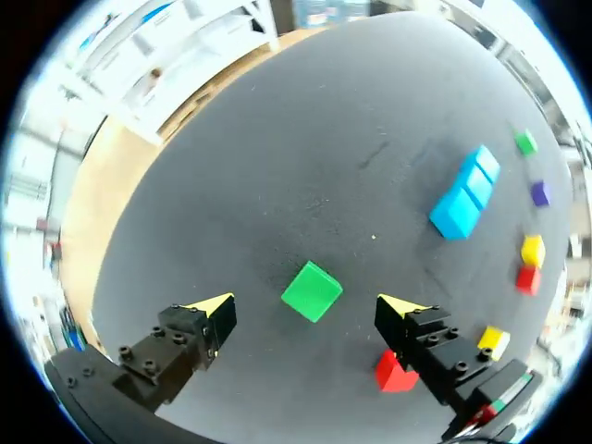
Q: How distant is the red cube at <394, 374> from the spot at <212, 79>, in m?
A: 1.676
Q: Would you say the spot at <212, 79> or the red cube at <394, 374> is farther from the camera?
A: spot at <212, 79>
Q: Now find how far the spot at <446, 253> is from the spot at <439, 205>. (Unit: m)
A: 0.046
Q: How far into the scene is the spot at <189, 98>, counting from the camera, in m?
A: 0.953
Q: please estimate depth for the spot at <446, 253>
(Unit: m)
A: 0.144
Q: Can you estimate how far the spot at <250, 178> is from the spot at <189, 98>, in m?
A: 1.377
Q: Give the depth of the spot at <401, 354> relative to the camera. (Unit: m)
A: 0.067
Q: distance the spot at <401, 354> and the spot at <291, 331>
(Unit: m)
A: 0.103
